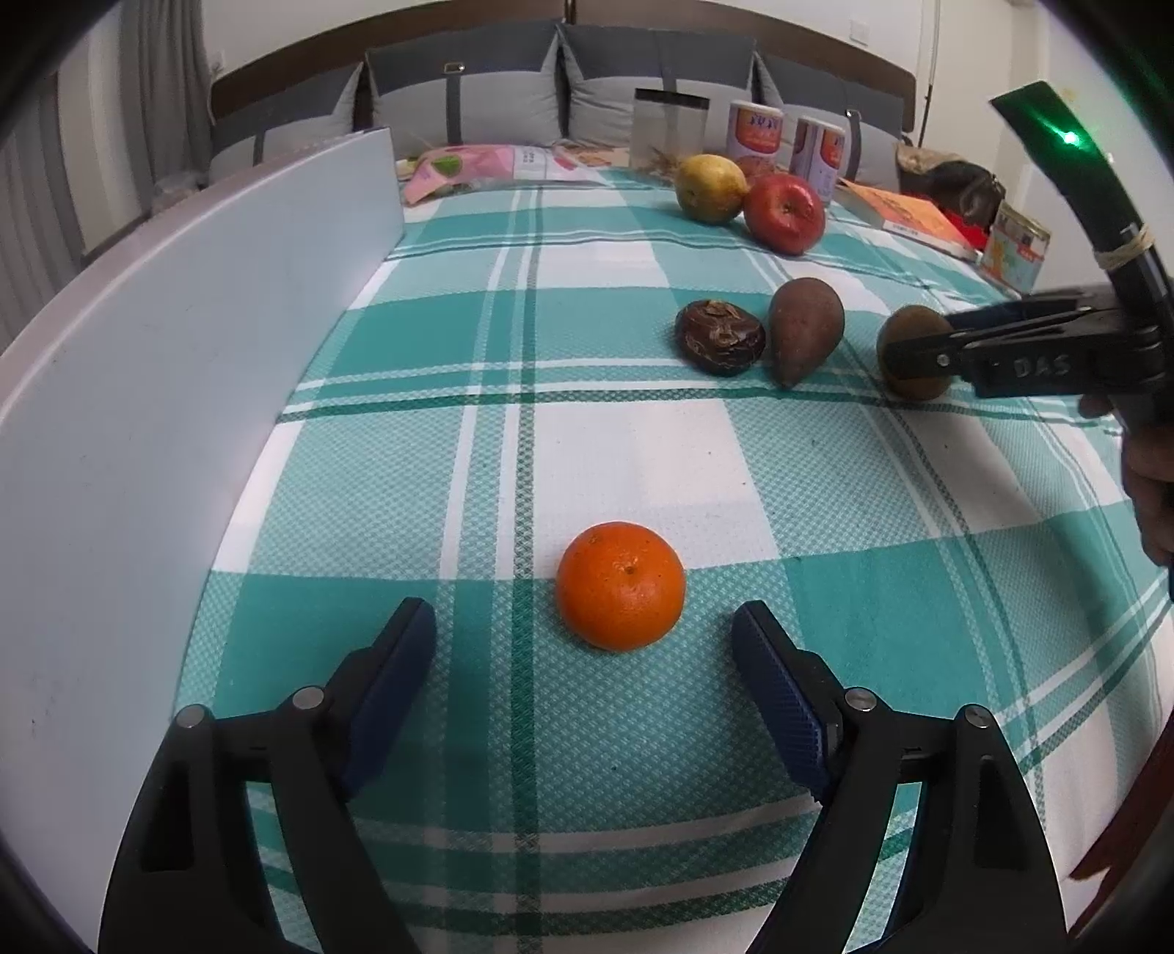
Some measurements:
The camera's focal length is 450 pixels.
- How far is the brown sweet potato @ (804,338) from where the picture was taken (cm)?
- 17.4 cm
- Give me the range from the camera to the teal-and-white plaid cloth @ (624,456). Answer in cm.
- 15.9 cm
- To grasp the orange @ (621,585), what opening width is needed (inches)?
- 1.3 in
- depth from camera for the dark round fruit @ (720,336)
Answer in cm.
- 18.0 cm
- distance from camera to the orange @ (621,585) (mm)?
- 102 mm
